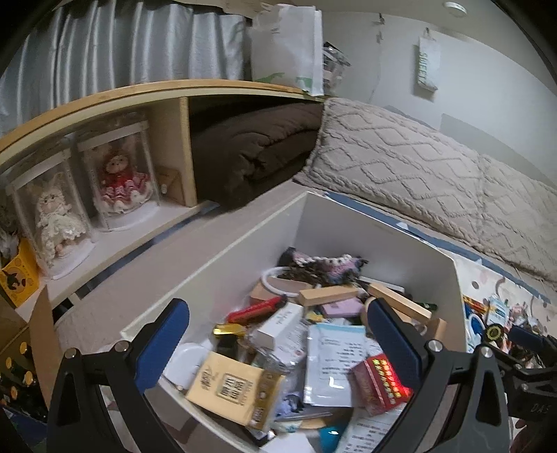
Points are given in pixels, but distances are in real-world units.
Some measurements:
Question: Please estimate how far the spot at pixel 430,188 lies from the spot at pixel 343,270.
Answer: Just about 499 millimeters.

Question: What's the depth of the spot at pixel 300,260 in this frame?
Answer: 304 millimeters or so.

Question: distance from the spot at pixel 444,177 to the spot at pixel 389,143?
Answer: About 216 millimeters.

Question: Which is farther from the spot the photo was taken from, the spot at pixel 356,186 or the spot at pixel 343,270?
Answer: Farther: the spot at pixel 356,186

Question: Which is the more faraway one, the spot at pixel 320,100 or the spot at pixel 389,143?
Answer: the spot at pixel 320,100

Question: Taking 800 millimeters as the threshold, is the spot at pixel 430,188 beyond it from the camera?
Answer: no

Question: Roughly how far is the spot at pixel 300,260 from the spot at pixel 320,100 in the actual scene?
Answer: Just about 704 millimeters.

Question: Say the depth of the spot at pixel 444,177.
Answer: I'd estimate 510 millimeters.

